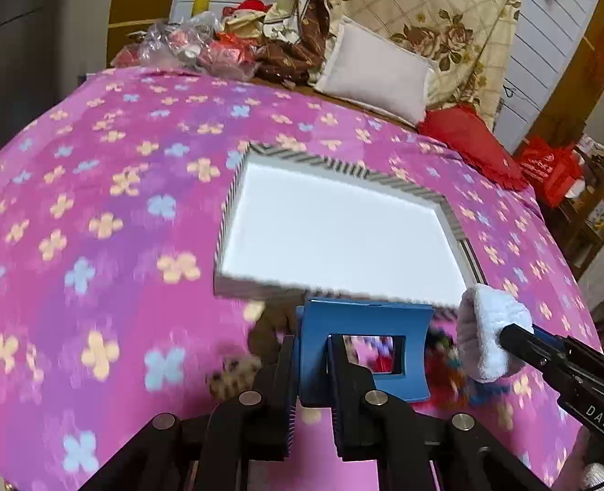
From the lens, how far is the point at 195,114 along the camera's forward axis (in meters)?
0.477

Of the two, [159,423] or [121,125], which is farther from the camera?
[121,125]

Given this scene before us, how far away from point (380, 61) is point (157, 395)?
108.6 cm

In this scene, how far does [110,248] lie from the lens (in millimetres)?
249

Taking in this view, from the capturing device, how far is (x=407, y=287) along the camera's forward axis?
1.036 feet

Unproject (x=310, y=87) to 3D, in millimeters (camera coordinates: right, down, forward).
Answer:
(21, -539, 855)

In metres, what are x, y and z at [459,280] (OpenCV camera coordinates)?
(0.222, 0.046, 0.352)

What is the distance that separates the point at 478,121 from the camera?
0.830 metres

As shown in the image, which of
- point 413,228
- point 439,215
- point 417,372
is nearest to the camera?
point 417,372

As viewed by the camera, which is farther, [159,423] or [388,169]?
[388,169]

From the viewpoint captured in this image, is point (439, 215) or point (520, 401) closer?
point (520, 401)

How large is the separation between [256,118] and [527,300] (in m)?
0.613

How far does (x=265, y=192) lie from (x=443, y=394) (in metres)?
0.317

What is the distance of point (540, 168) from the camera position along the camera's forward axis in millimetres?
958

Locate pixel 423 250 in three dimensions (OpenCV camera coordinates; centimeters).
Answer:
(17.0, 0.5, 37.1)

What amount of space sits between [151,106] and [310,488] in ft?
2.115

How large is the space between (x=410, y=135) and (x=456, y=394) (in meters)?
0.625

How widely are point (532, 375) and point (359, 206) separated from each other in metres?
0.364

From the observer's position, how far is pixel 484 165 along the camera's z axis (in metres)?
0.713

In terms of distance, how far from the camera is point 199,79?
2.050 feet

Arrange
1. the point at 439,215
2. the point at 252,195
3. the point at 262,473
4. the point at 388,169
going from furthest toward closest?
the point at 388,169 → the point at 439,215 → the point at 252,195 → the point at 262,473

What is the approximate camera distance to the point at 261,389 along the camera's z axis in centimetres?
8.3

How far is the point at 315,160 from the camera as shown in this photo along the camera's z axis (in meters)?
0.394
